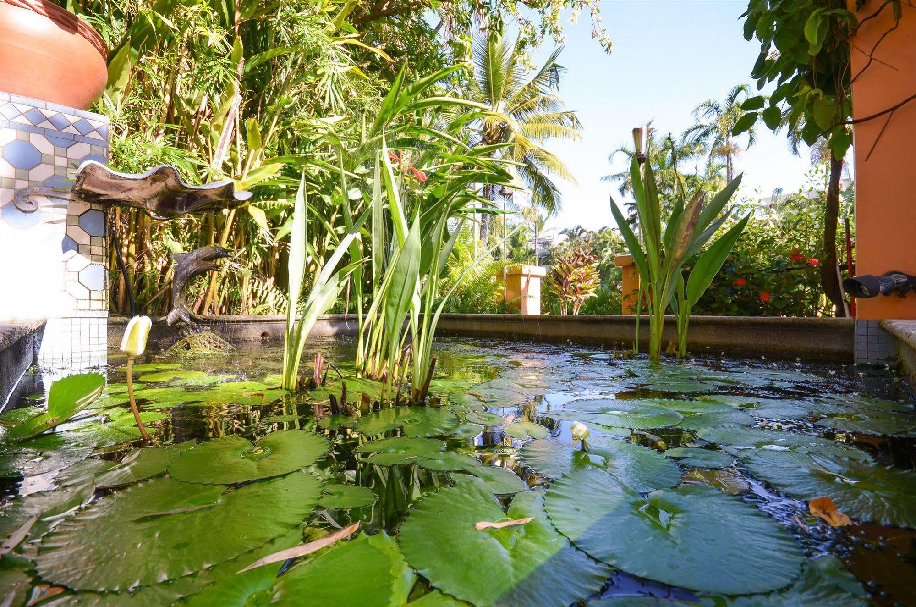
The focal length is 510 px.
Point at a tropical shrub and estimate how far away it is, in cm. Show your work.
Location: (777, 260)
Opposite edges: (729, 313), (850, 185)
Apparent span = sqrt((850 - 729)**2 + (313 - 185)**2) = 176 px
True span ~ 108.0 cm
Distance = focal length * true span / apparent span = 510 * 108.0 / 176 = 313.0 cm
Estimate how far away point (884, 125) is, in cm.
207.3
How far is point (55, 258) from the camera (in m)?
2.126
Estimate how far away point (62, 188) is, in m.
2.102
